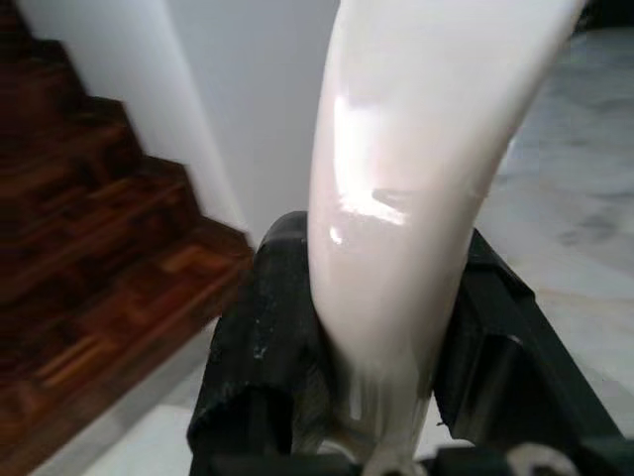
[request] what's the real distance the spot at pixel (347, 366) to the spot at pixel (102, 377)
I need it in cm. Say it as you would aloud.
[reply] Ninety-seven centimetres.
[request] Give me the direct distance from the spot at pixel (581, 325) to the spot at pixel (551, 444). I need it in cm. Say it as you would aloud.
[reply] One hundred two centimetres.
[request] Check whether the spot at pixel (102, 377) lies at a greater depth than the spot at pixel (347, 366).
[reply] Yes.
[request] Check whether the distance from the camera to the spot at pixel (551, 444) exceeds 20 centimetres.
[reply] No.
[request] What's the distance between the spot at pixel (590, 439) and the spot at pixel (544, 450) in cm? Say it as you would aloud.
[reply] One centimetre.
